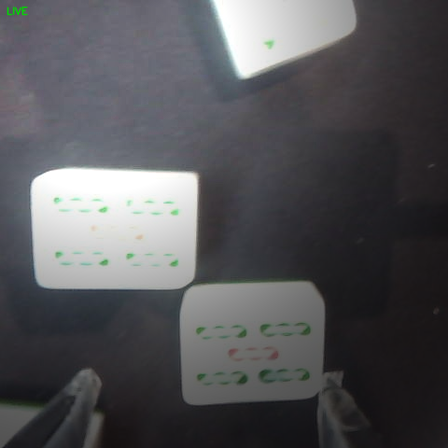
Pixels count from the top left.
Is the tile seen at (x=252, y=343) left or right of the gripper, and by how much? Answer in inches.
Right by 0.4 in.
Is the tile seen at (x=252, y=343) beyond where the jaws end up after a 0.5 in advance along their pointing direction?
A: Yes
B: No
A: Yes
